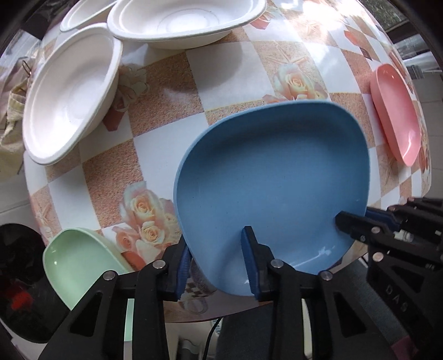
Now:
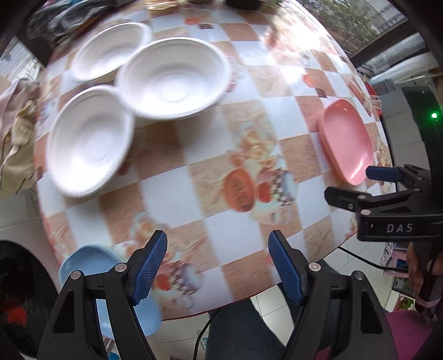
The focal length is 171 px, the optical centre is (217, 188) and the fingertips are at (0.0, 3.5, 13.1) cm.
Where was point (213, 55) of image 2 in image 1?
out of view
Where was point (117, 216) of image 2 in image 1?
[103, 189]
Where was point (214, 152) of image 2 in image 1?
[245, 96]
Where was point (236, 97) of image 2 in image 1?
[271, 35]
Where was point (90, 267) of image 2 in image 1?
[78, 257]
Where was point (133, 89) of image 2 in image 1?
[131, 21]
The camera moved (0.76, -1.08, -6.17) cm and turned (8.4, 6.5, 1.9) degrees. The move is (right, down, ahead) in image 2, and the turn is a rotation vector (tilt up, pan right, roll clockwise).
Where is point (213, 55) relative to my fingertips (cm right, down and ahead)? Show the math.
Match in image 1: out of view, so can't triangulate
Depth by eye ≈ 16.1 cm
Right of the camera ≈ -0.4 cm
Down from the camera ≈ -16.1 cm
From the fingertips = (right, down, depth) − fingertips = (-0.4, -16.1, 16.1) − (0.0, 3.5, 13.1) = (-0.4, -19.6, 3.0) cm
Between the fingers? no
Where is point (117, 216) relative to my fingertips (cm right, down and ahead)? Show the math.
Match in image 1: (103, 189)
Lens distortion: large, but it has little effect on this depth
With the camera's turn undone = (103, 189) rotated by (-8.4, -6.5, -1.9) degrees = (71, 220)
Shift in x = 71 − 117 = -46 px
Pixels from centre = 71 − 217 = -146 px
Depth = (focal length × move right − pixels from centre × move ahead) / shift = (171 × 0.76 − (-146) × (-6.17)) / (-46) = (129.96 − 900.82) / (-46) = -770.86 / (-46) = 16.8 cm
Right of the camera ≈ -11.4 cm
Down from the camera ≈ 3.2 cm
From the fingertips = (right, down, depth) − fingertips = (-11.4, 3.2, 16.8) − (0.0, 3.5, 13.1) = (-11.4, -0.3, 3.7) cm
Between the fingers? no
